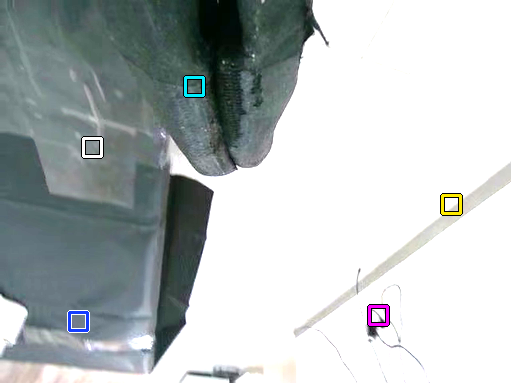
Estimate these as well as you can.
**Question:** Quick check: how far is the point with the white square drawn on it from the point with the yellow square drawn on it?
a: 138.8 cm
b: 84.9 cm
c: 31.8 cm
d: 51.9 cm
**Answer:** a

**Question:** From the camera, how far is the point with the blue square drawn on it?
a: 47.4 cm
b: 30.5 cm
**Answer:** a

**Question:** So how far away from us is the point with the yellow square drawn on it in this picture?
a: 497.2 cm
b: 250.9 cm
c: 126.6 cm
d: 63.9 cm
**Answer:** c

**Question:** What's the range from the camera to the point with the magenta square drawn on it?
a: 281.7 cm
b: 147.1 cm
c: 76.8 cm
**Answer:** b

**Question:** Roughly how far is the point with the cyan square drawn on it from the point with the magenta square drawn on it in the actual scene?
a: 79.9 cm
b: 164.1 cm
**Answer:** b

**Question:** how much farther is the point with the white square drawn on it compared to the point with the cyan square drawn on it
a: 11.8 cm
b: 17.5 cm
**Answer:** b

